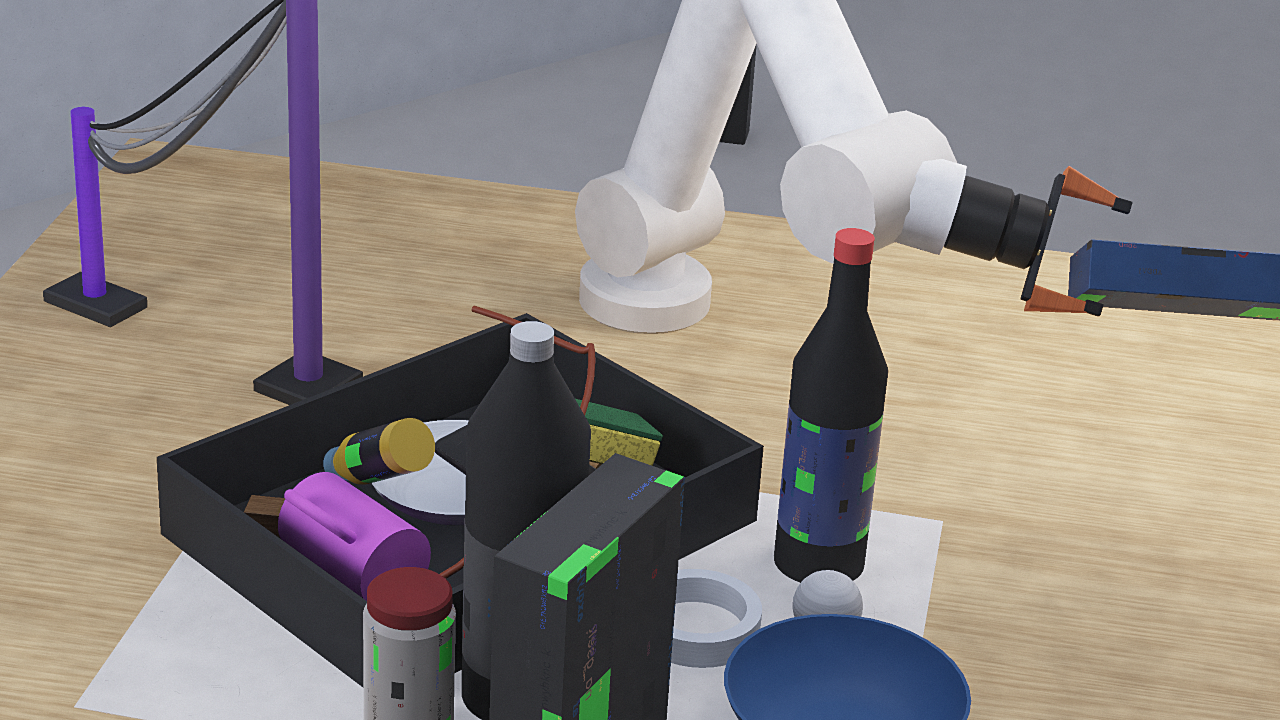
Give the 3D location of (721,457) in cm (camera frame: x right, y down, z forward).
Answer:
(7.0, 8.3, 197.1)

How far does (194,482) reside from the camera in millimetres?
1839

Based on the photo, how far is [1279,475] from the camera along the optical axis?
6.846 ft

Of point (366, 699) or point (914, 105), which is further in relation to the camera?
point (914, 105)

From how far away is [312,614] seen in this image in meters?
1.76

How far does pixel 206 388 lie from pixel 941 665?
75.9cm

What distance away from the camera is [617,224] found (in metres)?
2.22

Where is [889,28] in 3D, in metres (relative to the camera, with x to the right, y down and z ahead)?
(0.566, -0.752, 5.237)

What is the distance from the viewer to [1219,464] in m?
2.10

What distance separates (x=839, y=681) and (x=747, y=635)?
81 millimetres

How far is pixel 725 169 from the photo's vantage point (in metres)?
4.51

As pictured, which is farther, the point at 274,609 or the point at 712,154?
the point at 712,154

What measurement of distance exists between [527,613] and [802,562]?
1.349 ft

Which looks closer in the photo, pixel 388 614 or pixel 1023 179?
pixel 388 614

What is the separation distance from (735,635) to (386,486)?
351 millimetres

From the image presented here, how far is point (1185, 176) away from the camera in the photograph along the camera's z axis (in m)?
4.60

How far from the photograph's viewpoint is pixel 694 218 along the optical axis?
7.331ft
